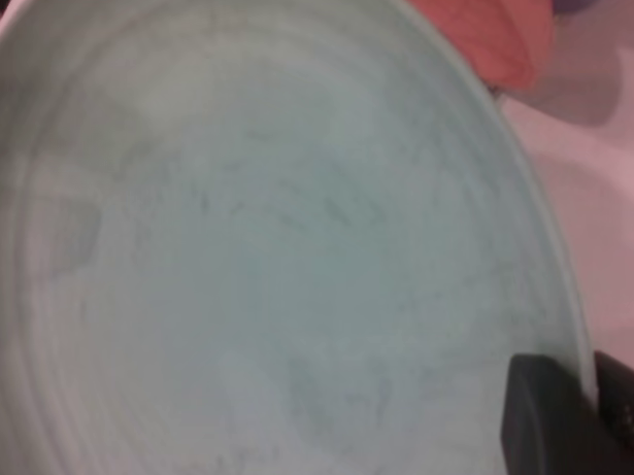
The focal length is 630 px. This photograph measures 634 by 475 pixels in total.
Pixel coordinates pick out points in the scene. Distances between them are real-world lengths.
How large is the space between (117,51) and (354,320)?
10.5 centimetres

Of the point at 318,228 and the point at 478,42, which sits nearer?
the point at 318,228

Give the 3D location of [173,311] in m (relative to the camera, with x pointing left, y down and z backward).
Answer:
(0.044, 0.023, -0.190)

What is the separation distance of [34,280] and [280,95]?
0.108m

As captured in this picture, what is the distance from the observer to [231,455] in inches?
7.12

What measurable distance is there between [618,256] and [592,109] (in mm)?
65

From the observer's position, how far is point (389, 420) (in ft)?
0.518

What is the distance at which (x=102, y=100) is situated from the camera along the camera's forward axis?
0.193 meters

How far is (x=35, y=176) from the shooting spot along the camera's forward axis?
0.207 meters

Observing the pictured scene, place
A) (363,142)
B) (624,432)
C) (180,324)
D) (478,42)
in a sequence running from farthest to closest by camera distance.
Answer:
(478,42), (180,324), (363,142), (624,432)

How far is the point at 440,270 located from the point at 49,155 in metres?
0.132

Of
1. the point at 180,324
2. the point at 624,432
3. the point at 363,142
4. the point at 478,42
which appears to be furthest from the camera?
the point at 478,42

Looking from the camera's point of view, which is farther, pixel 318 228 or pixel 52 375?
pixel 52 375

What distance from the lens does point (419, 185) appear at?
0.502 ft

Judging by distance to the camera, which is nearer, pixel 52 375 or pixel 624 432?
pixel 624 432

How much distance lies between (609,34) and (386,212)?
0.179m

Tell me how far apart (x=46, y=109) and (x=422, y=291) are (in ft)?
0.430

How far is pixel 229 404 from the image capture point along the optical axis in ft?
0.597

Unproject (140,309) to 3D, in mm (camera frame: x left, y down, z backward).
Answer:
(55, 23, -195)

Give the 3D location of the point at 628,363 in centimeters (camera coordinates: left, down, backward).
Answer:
(-12.0, 4.9, -24.5)

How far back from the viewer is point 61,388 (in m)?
0.207

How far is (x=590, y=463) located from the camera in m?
0.089

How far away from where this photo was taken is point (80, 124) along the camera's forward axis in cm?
19.8
